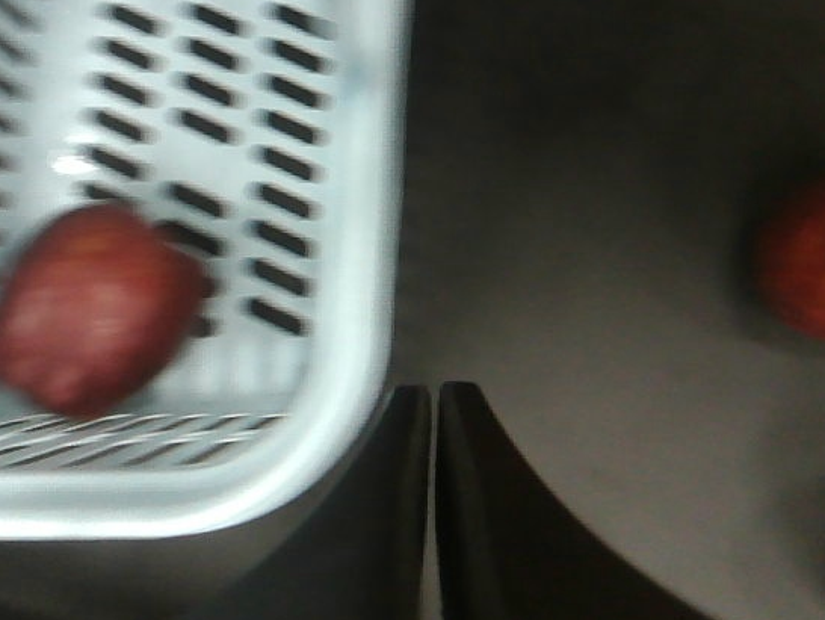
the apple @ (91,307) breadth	6.7 cm
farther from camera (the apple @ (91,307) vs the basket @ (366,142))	The apple
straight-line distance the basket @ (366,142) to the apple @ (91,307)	13.5 cm
